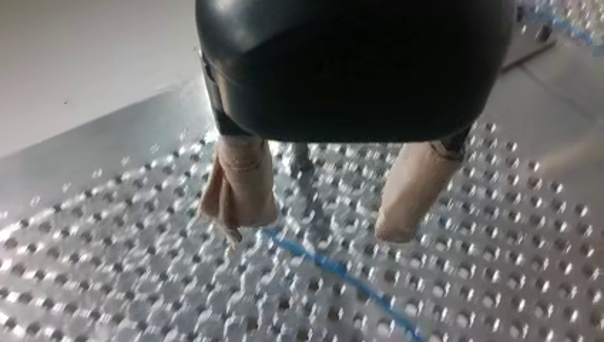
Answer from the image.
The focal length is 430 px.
**Question:** Estimate, in the real 3D scene, the distance from point (x=442, y=227) to the slim upright metal post located at (x=304, y=151). (in metres) Reply in plain English.
**Answer:** The distance is about 0.102 meters.

**Question:** What's the z-distance of point (x=212, y=144) from the camera (metres)? Reply in plain English.
**Answer:** Roughly 0.307 meters from the viewpoint.

**Question:** Let me check the distance from point (x=326, y=173) to point (x=44, y=42). (in metres) Reply in plain English.
**Answer:** approx 0.276 meters

**Question:** From the camera, how far is the slim upright metal post located at (x=304, y=151) (metres)? Reply in plain English.
**Answer:** Roughly 0.293 meters.

**Question:** How far is point (x=453, y=278) to point (x=86, y=34) (metres)? Reply in plain English.
**Answer:** ~0.357 meters

**Question:** Quick one: depth of point (x=326, y=173) (metres)? Reply in plain English.
**Answer:** 0.293 meters or so.

**Question:** how far is it point (x=212, y=144) to point (x=542, y=157)
(in metres) Reply in plain English.
**Answer:** 0.229 meters or so.

